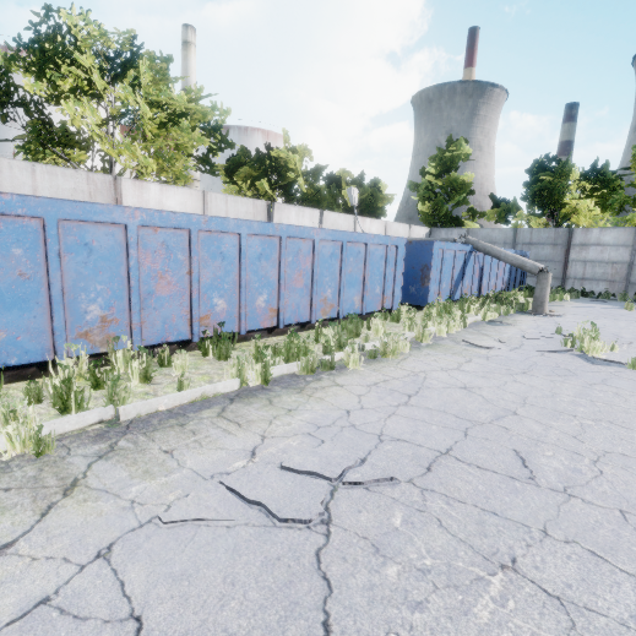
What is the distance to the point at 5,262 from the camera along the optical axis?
4.62 m

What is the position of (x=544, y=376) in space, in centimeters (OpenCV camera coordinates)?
(364, 95, 628)

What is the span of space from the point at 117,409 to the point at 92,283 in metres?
2.19

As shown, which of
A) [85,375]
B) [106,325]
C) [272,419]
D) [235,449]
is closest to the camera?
[235,449]

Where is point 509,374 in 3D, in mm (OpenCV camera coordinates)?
(3094, 919, 6329)

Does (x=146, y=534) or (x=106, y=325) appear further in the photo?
(x=106, y=325)

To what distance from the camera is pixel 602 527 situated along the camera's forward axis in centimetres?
273

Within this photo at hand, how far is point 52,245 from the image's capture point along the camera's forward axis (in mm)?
4907

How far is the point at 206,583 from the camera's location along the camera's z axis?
2119mm

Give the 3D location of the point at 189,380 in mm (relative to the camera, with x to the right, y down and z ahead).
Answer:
(-1760, 861, 5348)

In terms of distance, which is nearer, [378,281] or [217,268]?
[217,268]

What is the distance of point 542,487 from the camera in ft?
10.5

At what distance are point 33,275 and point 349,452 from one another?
172 inches

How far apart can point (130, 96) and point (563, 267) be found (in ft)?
74.9

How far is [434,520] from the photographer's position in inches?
107

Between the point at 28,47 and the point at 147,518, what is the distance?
54.2 feet

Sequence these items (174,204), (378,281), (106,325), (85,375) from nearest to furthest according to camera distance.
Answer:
(85,375) < (106,325) < (378,281) < (174,204)

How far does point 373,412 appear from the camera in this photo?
4.56m

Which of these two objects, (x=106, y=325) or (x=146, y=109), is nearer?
(x=106, y=325)

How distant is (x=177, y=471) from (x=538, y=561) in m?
2.65

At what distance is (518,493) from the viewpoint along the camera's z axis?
10.2 feet

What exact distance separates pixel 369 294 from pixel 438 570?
848 centimetres

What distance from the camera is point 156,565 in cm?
223
